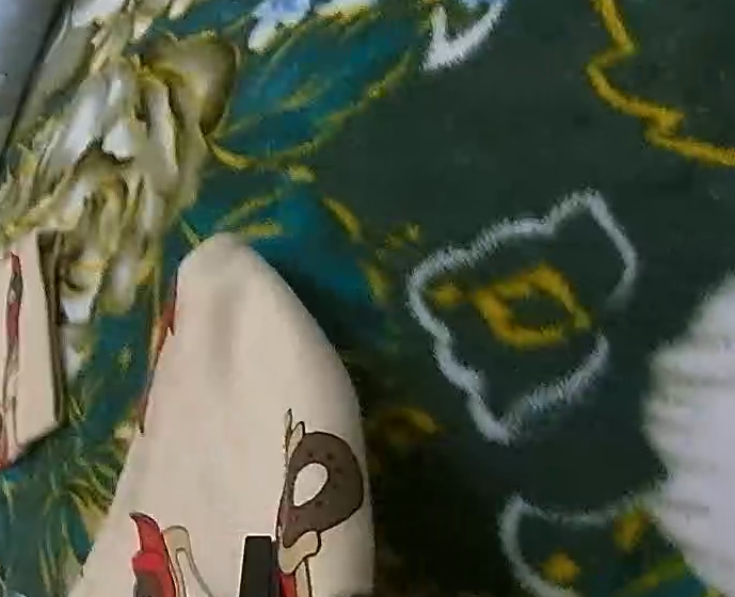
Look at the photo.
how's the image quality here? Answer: a bit blurry and dim
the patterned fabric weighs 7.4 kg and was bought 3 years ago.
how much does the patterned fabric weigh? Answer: it weighs 7.4 kg.
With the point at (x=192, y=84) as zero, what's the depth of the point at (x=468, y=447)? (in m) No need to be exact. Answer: -0.11
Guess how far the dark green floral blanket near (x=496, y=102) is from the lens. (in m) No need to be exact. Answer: 0.16
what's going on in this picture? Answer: a beige, rounded-tip object with cartoon-style prints is held over a dark green fabric with floral patterns and white and yellow outlines.
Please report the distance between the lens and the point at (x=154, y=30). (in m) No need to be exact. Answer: 0.28
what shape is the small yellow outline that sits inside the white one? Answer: it's roughly a diamond.
